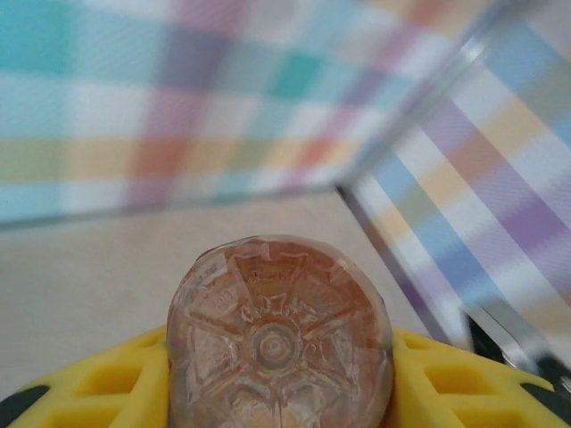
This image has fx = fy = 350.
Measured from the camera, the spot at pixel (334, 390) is 6.9 cm away.
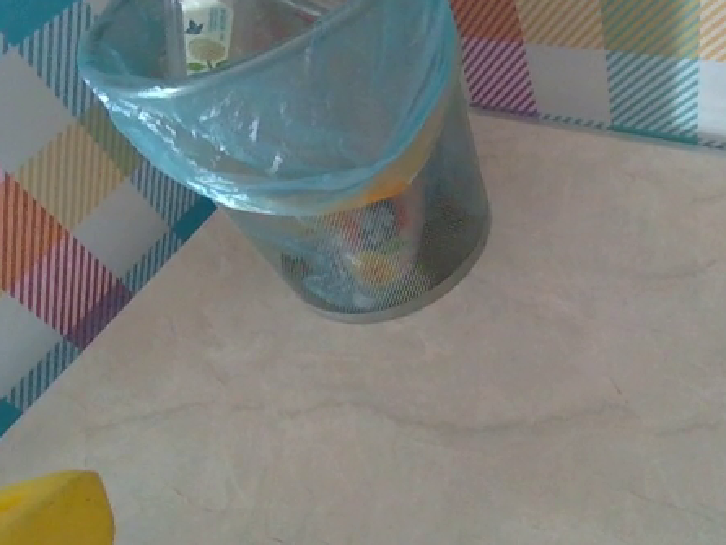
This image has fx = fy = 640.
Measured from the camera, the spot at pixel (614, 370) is 46.6 cm away.
